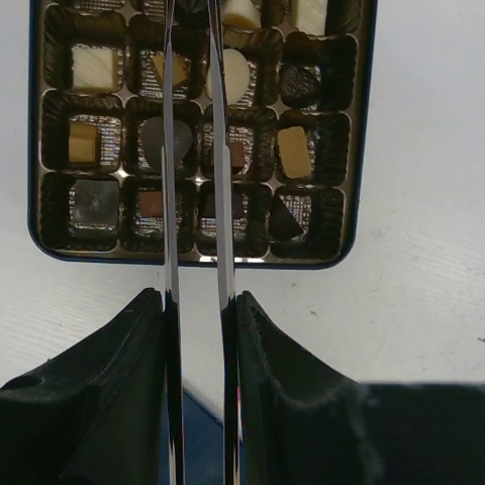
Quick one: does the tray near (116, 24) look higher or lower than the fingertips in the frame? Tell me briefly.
In the frame, the tray near (116, 24) appears higher than the fingertips.
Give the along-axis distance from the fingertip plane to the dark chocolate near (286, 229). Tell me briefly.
Approximately 10.0cm.
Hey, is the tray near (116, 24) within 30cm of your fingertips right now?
yes
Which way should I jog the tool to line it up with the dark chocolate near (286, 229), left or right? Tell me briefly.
From what I can see, right.
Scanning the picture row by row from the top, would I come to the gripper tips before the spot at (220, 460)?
Yes.
